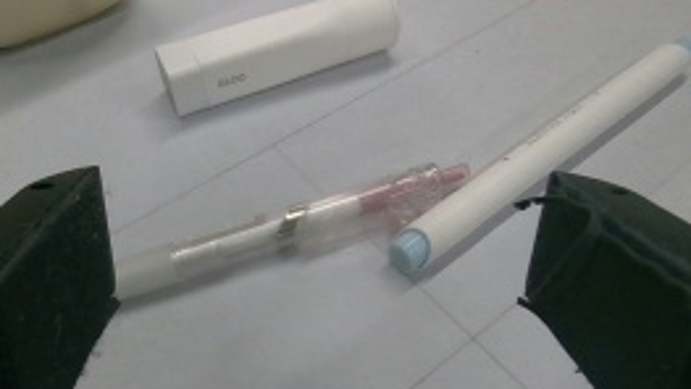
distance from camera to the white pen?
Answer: 181 mm
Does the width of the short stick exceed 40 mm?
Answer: no
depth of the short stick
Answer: 199 mm
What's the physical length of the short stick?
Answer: 88 mm
